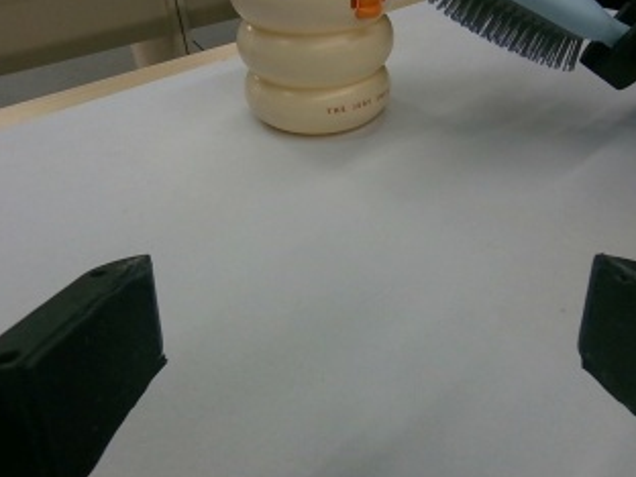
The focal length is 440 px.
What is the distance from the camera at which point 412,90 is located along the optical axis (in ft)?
1.149

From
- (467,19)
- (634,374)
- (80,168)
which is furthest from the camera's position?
(80,168)

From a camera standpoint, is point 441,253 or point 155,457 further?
point 441,253

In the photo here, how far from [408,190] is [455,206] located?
0.028 meters

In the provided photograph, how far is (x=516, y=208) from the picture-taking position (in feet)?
0.774

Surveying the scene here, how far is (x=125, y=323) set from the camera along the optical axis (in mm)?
78

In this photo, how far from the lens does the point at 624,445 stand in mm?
142

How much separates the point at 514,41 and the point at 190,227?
215 mm

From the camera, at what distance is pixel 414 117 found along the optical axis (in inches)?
12.49

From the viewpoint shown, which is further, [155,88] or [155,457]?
[155,88]

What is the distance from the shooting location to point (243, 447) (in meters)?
0.148

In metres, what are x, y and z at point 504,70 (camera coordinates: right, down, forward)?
(0.162, -0.146, 0.377)

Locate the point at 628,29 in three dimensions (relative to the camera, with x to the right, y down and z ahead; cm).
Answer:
(17.7, -11.9, 24.3)

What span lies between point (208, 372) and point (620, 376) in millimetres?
135

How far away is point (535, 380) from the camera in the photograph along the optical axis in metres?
0.161

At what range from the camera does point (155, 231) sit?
0.764 ft

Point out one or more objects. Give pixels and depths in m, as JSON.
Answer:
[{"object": "cup", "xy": [316, 64], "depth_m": 0.261}]

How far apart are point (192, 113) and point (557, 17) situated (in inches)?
9.74
